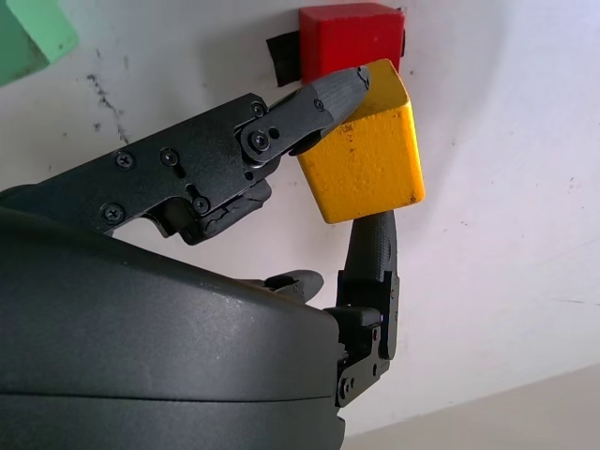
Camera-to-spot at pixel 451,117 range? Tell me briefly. I'd say 10.8 inches.
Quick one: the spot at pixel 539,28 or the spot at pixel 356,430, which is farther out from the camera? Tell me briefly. The spot at pixel 356,430 is further.
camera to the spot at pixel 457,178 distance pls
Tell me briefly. The spot at pixel 457,178 sits about 12.2 inches away.
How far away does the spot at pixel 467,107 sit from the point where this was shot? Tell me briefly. It's 10.7 inches away.
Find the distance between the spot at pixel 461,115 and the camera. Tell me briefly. That's 10.9 inches.
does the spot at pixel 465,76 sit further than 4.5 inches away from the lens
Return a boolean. true
